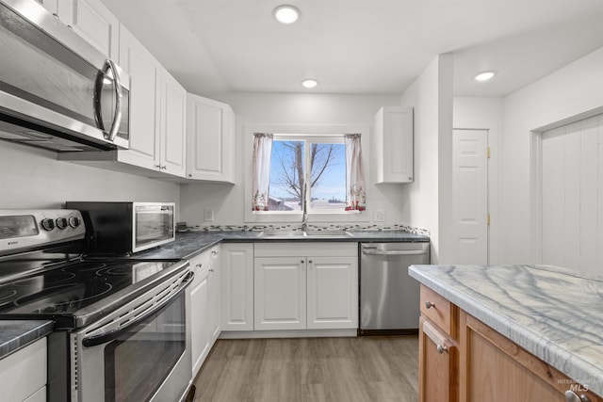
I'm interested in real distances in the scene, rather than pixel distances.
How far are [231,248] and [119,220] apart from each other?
1.01 meters

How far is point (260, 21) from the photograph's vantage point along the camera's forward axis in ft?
6.15

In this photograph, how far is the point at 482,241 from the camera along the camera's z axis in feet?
10.4

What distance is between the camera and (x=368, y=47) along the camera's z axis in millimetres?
2188

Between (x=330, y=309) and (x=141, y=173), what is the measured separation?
74.6 inches

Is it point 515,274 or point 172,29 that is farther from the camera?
point 172,29

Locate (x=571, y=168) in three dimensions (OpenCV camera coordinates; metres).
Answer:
(2.53, -0.31, 2.62)

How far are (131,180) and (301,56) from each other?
1683 mm

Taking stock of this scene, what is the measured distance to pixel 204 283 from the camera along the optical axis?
199 centimetres

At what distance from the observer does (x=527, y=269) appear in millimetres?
1146

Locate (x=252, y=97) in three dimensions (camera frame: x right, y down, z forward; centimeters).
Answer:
(-53, -114, 305)

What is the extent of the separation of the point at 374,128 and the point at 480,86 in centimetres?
115

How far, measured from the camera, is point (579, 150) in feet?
8.32

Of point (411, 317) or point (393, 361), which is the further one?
point (411, 317)

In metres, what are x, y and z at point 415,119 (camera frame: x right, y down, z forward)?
(1.11, -0.80, 2.71)

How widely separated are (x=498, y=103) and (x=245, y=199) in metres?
3.11

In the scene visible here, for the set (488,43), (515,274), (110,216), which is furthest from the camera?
(488,43)

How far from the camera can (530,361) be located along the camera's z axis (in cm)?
64

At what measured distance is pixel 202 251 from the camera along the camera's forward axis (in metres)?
1.86

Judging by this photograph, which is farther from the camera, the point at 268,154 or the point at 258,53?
the point at 268,154

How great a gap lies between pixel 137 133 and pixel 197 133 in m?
0.93

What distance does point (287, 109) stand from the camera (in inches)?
121

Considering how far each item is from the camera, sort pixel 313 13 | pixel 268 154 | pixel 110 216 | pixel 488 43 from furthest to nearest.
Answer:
pixel 268 154 → pixel 488 43 → pixel 313 13 → pixel 110 216
